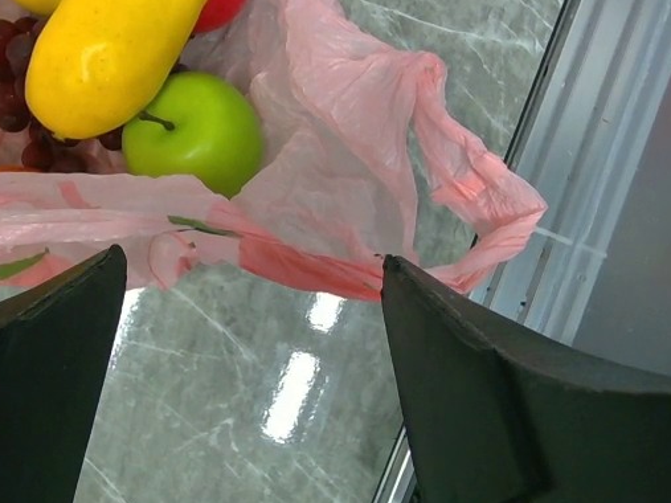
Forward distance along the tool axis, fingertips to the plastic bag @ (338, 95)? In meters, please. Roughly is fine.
Roughly 0.11 meters.
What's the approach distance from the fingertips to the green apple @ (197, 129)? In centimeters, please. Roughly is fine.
The green apple @ (197, 129) is 12 centimeters ahead.
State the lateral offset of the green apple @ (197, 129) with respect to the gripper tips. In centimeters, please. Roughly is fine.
From here, 4 centimeters left.
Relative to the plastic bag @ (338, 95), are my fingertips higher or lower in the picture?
The fingertips are lower in the picture.
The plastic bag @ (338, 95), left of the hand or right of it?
It's right for the plastic bag @ (338, 95).
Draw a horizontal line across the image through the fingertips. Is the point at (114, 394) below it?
Yes.
